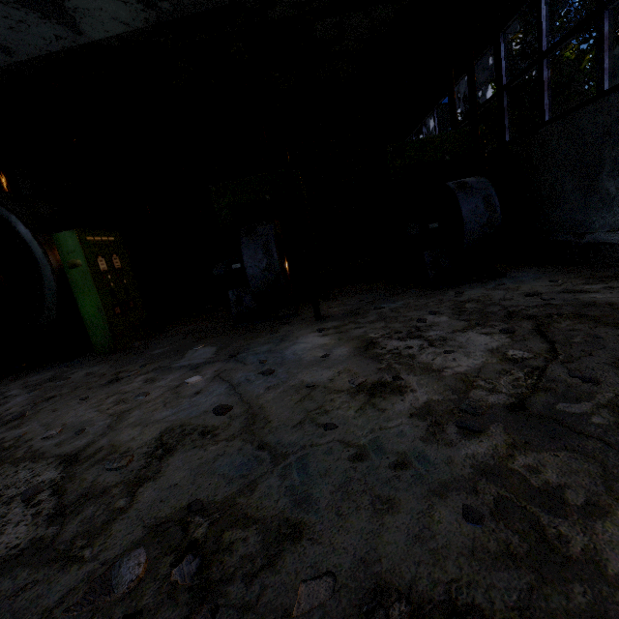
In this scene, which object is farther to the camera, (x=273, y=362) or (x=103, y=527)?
(x=273, y=362)

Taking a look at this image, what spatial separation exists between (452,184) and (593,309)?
10.8 feet

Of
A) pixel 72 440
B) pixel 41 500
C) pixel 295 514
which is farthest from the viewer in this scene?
pixel 72 440

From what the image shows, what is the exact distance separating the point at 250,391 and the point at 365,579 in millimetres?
2155

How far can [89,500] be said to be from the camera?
6.89 feet

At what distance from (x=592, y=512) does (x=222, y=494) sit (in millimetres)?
1879

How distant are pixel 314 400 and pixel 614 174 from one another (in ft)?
19.5

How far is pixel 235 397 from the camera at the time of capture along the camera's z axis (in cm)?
319

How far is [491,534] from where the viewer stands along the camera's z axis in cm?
136

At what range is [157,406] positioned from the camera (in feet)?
11.0

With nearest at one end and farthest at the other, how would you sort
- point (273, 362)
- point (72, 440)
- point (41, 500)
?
point (41, 500), point (72, 440), point (273, 362)

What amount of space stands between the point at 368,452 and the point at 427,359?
1459mm

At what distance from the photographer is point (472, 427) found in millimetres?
2000

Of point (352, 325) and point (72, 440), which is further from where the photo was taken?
point (352, 325)

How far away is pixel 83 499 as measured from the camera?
212 centimetres

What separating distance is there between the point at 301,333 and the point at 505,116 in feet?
23.5

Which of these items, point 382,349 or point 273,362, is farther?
point 273,362

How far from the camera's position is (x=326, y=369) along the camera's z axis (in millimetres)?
3389

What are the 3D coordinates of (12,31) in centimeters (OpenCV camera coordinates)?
(-634, -593, 660)

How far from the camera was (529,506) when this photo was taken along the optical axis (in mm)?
1447

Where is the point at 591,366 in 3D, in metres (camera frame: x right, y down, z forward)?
(2.23, 0.45, 2.45)

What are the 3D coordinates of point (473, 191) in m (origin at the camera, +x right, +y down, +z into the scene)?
(2.92, -2.11, 5.52)

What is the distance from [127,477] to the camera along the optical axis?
2.26 metres
